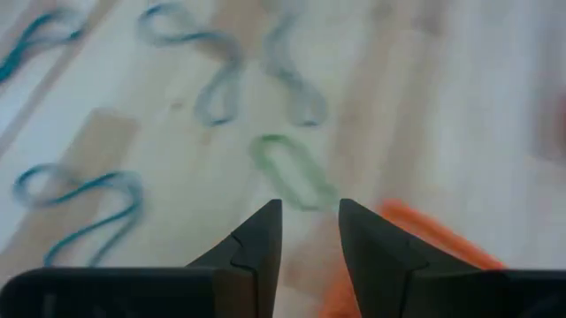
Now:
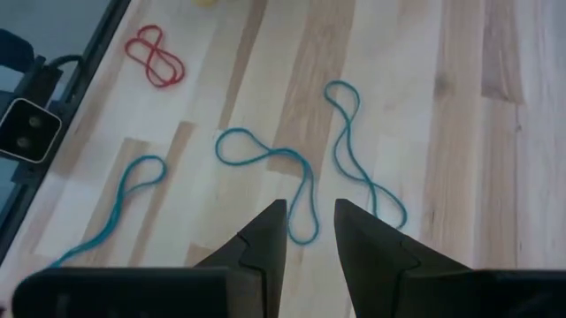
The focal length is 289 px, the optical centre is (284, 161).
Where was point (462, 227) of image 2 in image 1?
[373, 134]
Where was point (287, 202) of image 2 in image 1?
[207, 84]
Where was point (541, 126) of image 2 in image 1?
[460, 63]
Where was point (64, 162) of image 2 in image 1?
out of view
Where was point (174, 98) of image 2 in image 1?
out of view
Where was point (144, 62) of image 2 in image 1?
out of view
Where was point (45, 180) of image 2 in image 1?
out of view
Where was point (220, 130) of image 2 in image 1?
[151, 5]
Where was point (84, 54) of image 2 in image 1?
out of view
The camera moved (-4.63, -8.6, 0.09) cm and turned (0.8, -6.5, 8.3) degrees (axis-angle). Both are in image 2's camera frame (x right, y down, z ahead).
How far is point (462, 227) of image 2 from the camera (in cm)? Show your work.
Same point in image 1: (373, 134)
Lens distortion: small
Corrected for the turn = (373, 134) rotated by (-0.8, 6.5, -8.3) degrees = (405, 122)
Shift in y = 122 - 227 = -105 px
Pixels from centre = 122 - 161 = -39 px
Depth = (focal length * move down - pixels from centre * move ahead) / shift = (289 * (-8.6) - (-39) * 0.09) / (-105) = (-2485.4 - (-3.51)) / (-105) = -2481.89 / (-105) = 23.6 cm
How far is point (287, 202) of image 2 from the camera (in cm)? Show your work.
Same point in image 1: (207, 84)
Lens distortion: small
Corrected for the turn = (207, 84) rotated by (-0.8, 6.5, -8.3) degrees = (232, 99)
Shift in y = 99 - 202 = -103 px
Pixels from centre = 99 - 161 = -62 px
Depth = (focal length * move down - pixels from centre * move ahead) / shift = (289 * (-8.6) - (-62) * 0.09) / (-103) = (-2485.4 - (-5.58)) / (-103) = -2479.82 / (-103) = 24.1 cm
